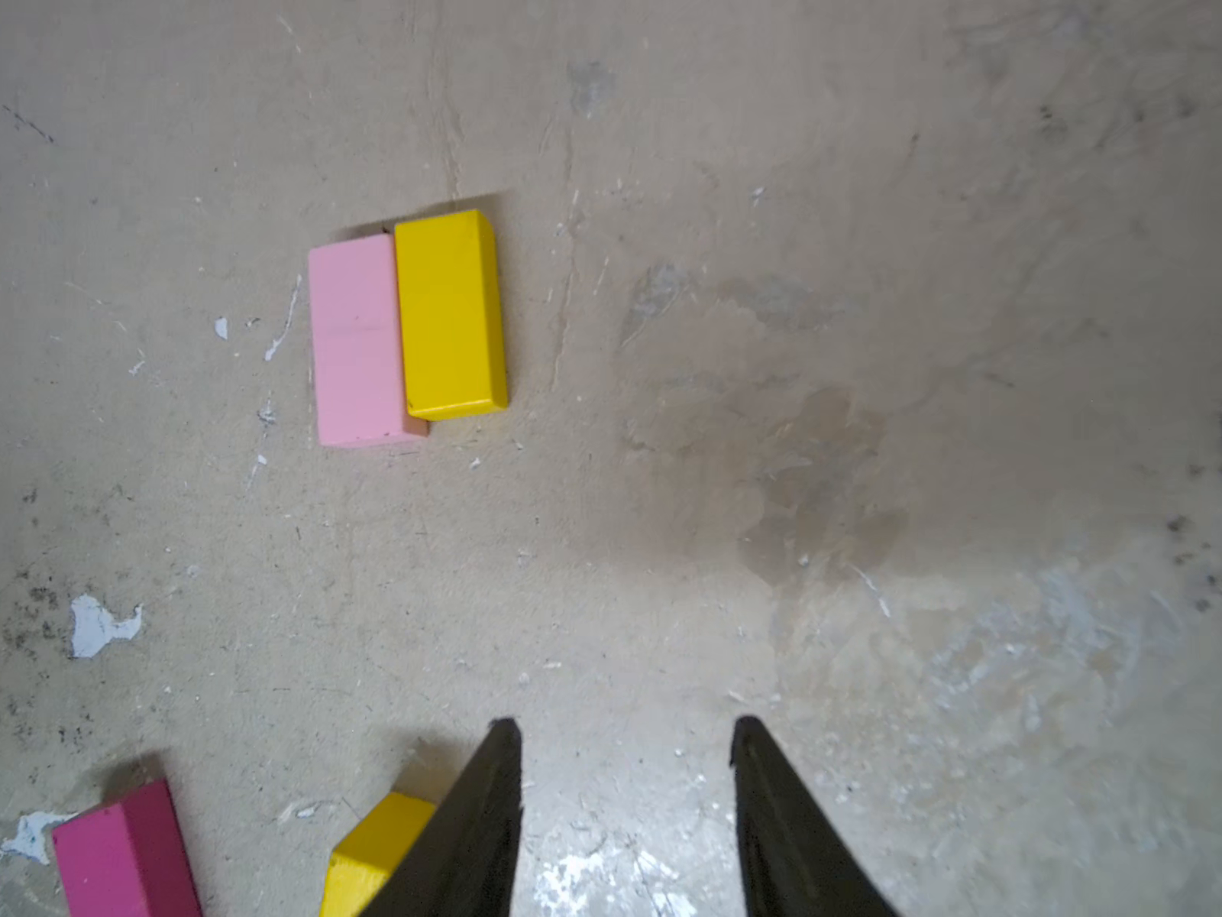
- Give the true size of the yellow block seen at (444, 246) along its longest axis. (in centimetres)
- Approximately 5.9 cm.
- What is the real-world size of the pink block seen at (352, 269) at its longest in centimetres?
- Approximately 6.2 cm.
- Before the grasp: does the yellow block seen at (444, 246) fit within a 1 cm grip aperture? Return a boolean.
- False
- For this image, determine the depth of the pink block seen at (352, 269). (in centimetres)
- Approximately 16.5 cm.
